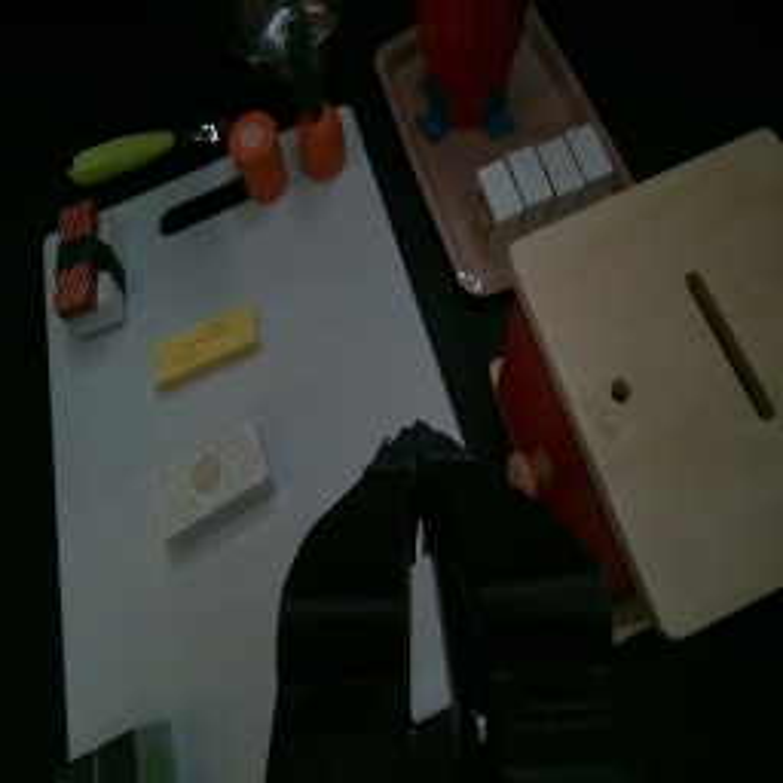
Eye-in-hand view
- Where should a text box go to avoid covering the rice, left or right?
= right
- Suppose a sheet of paper hides the photo's right half. Would most of the rice be hidden?
= no
